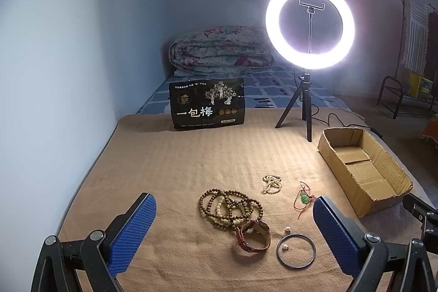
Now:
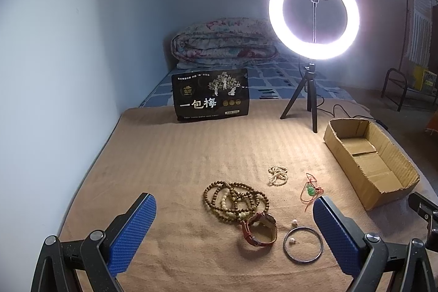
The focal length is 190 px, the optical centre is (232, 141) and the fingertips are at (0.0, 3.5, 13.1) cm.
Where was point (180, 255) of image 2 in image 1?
[175, 260]
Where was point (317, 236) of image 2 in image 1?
[310, 242]
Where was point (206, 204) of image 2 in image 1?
[201, 211]
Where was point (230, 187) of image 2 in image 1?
[225, 194]
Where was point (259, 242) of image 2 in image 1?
[253, 248]
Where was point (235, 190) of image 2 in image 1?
[229, 198]
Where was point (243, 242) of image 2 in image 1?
[237, 248]
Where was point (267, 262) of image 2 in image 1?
[261, 267]
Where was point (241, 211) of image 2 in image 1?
[235, 218]
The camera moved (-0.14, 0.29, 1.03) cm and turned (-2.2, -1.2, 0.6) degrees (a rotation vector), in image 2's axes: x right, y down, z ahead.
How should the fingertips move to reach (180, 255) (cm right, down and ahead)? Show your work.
In image 1: (175, 260)
Lens distortion: too large to triangulate
Depth by eye ≈ 26.2 cm
Right of the camera ≈ -8.7 cm
Down from the camera ≈ 18.6 cm
From the fingertips = (right, down, depth) − fingertips = (-8.7, 18.6, 26.2) − (0.0, 3.5, 13.1) = (-8.7, 15.1, 13.1) cm
Would closing now pinch that exact spot? no
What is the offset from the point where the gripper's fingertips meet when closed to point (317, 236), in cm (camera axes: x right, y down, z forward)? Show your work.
In image 1: (310, 242)
Lens distortion: too large to triangulate
Depth by eye ≈ 27.7 cm
Right of the camera ≈ 14.7 cm
Down from the camera ≈ 16.4 cm
From the fingertips = (right, down, depth) − fingertips = (14.7, 16.4, 27.7) − (0.0, 3.5, 13.1) = (14.7, 12.9, 14.6) cm
Would closing now pinch that exact spot? no
